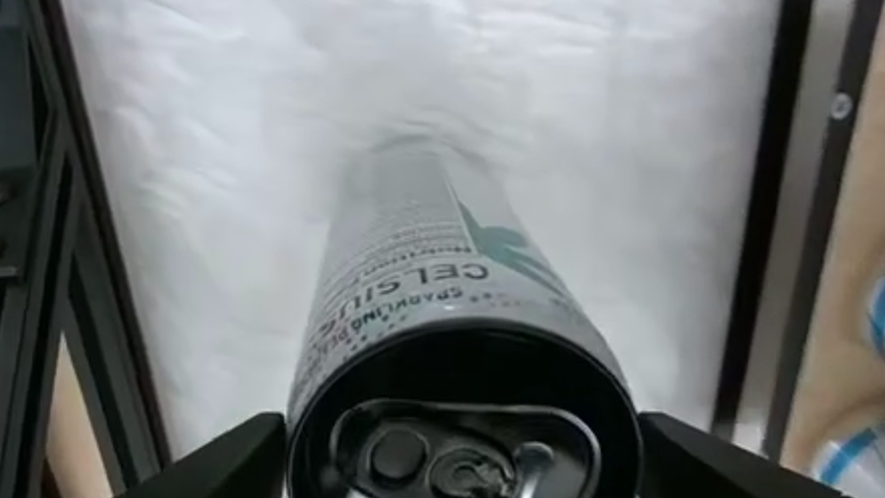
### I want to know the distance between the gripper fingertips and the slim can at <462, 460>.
roughly 0.010 m

